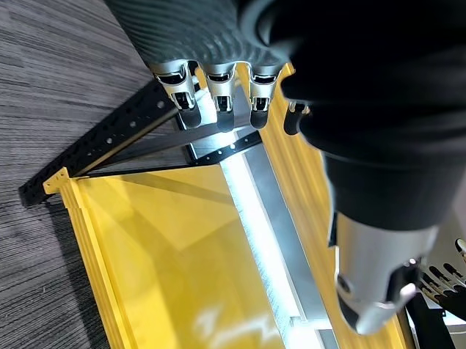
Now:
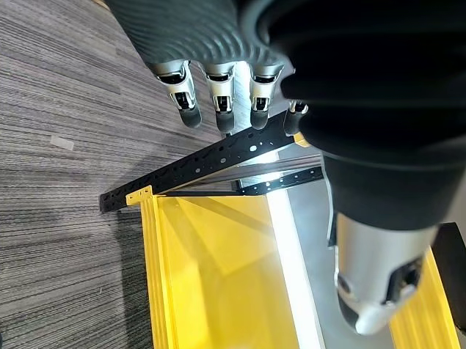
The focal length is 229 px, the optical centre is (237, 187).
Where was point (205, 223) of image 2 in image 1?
[146, 201]
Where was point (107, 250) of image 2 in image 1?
[43, 247]
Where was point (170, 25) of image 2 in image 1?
on the gripper
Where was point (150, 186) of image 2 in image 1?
[64, 168]
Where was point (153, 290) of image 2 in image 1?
[92, 280]
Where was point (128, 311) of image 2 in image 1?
[82, 304]
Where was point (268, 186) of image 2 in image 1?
[220, 154]
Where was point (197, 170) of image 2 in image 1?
[109, 140]
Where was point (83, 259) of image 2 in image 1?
[14, 260]
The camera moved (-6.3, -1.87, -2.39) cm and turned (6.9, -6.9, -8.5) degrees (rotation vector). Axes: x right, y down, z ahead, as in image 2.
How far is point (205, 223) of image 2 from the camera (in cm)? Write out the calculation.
Match in image 1: (146, 201)
Lens distortion: small
With the camera's turn undone = (146, 201) rotated by (-6.9, 6.9, 8.5) degrees = (173, 217)
Shift in x = 173 - 205 = -32 px
Pixels from centre = 173 - 237 = -64 px
Depth = (focal length × move right - pixels from centre × move ahead) / shift = (229 × (-6.3) - (-64) × (-2.39)) / (-32) = (-1442.7 - 152.96) / (-32) = -1595.66 / (-32) = 49.9 cm
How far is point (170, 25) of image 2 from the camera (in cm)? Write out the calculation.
Match in image 1: it moves with the camera, so can't triangulate
Estimated depth ≈ 6.8 cm
